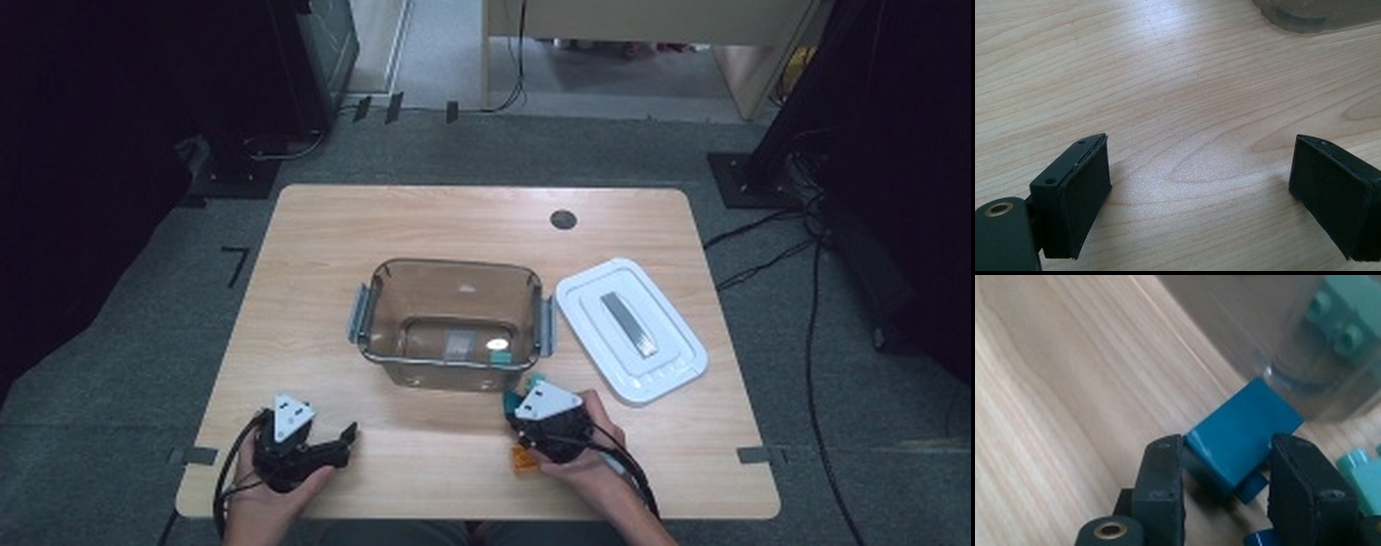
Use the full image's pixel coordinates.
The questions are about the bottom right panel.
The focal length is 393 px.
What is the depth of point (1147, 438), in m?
0.119
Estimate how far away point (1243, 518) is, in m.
0.112
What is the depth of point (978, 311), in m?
0.131
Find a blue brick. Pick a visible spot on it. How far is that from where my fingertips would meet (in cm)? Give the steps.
Where the fingertips would meet: at (1226, 474), depth ≈ 11.2 cm
Blue brick: at (1241, 434), depth ≈ 10.7 cm
Ahead = object depth − fingertip depth = 10.7 − 11.2 = -0.5 cm
Right of the fingertips ≈ 0.4 cm
Down from the fingertips ≈ -1.1 cm
Straight-line distance = √(ahead² + right² + down²) = √((-0.5)² + 0.4² + (-1.1)²) = 1.3 cm
